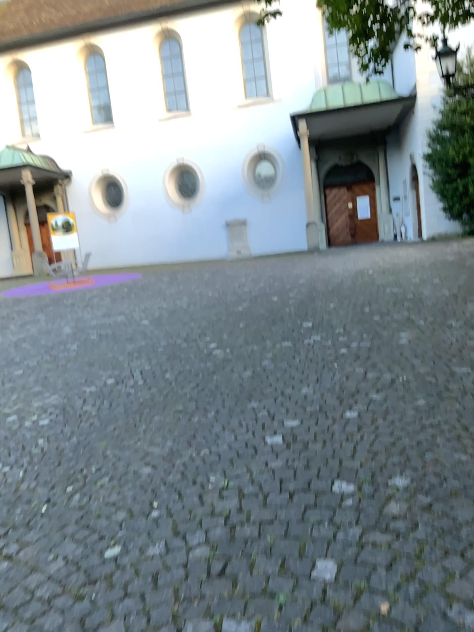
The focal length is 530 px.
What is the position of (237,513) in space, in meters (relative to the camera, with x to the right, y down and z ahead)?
(0.00, 0.92, 2.39)

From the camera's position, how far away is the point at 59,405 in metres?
4.37

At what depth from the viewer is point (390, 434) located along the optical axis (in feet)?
9.74

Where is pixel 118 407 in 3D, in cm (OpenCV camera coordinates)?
(-92, 77, 414)

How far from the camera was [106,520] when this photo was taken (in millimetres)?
2479

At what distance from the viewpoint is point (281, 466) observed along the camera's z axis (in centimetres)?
279

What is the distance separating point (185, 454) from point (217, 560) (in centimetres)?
108

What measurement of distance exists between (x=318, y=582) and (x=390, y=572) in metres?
0.25

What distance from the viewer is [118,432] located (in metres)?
3.61

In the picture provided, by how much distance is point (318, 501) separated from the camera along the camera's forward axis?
2.40 metres

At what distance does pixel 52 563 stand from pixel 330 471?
134 centimetres

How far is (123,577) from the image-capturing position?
204 cm

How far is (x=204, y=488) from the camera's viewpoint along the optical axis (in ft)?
8.73

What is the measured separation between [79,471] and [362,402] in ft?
6.08

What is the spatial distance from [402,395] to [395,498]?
1.33 meters

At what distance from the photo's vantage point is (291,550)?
6.78 ft

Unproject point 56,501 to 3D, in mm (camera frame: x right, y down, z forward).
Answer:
(-928, 995, 2740)
